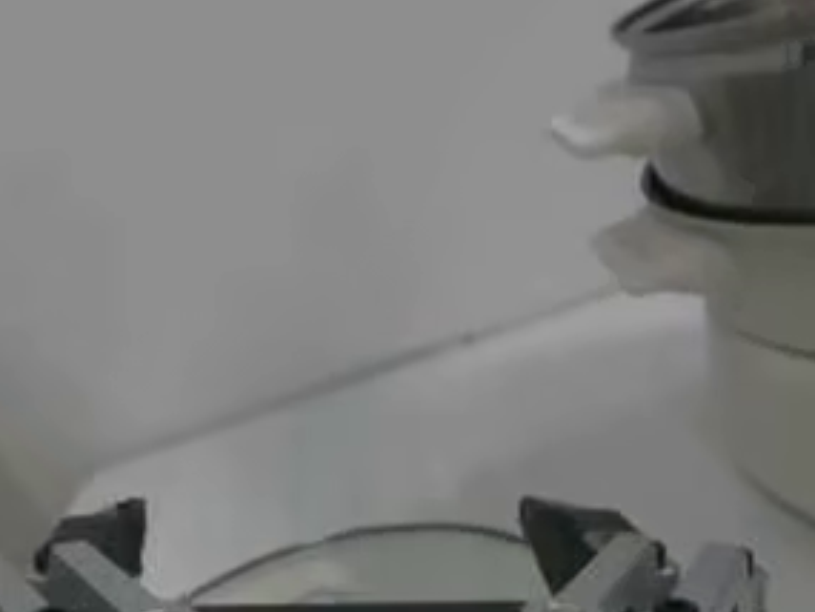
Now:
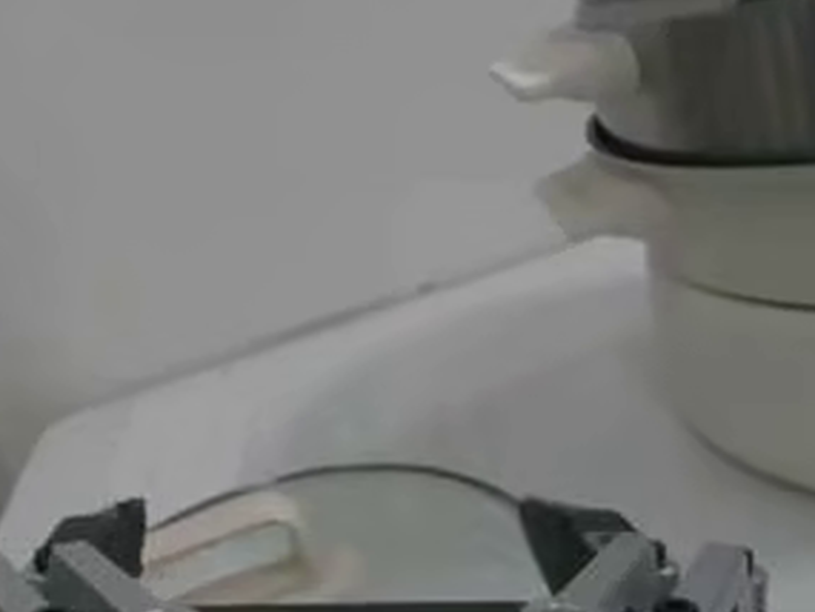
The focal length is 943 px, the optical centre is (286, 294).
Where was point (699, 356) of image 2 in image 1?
[764, 414]
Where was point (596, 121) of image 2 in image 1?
[651, 172]
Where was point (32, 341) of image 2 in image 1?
[71, 394]
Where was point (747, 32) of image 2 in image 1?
[813, 90]
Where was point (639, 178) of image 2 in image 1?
[700, 234]
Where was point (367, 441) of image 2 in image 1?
[415, 498]
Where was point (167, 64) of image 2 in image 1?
[205, 116]
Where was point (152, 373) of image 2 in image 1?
[192, 425]
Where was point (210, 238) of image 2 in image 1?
[248, 289]
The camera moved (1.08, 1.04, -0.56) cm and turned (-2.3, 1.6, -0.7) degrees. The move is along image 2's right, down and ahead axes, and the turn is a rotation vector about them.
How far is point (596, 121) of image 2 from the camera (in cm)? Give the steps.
In image 1: (651, 172)
Lens distortion: small
Corrected for the turn = (651, 172) rotated by (2.3, -1.6, 0.7) degrees = (625, 139)
Shift in x = 625 − 596 = 29 px
Pixels from centre = 625 − 286 = 339 px
Depth = (focal length × move right − pixels from centre × move ahead) / shift = (943 × 1.08 − 339 × (-0.56)) / 29 = (1018.44 − (-189.84)) / 29 = 1208.28 / 29 = 41.7 cm
